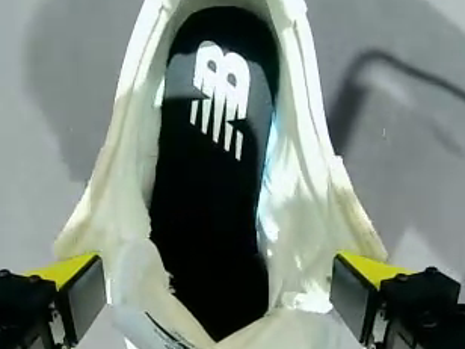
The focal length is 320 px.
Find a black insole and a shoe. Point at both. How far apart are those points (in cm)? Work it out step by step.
Black insole: at (222, 61), depth ≈ 16.1 cm
Shoe: at (219, 207), depth ≈ 16.8 cm
Offset across the image ≈ 7.6 cm
Depth offset = 16.8 − 16.1 = 0.7 cm
Straight-line distance = √(offset across the image² + depth offset²) = √(7.6² + 0.7²) = 7.6 cm
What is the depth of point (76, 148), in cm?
19.9
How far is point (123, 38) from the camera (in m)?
0.20
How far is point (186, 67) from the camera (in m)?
0.16
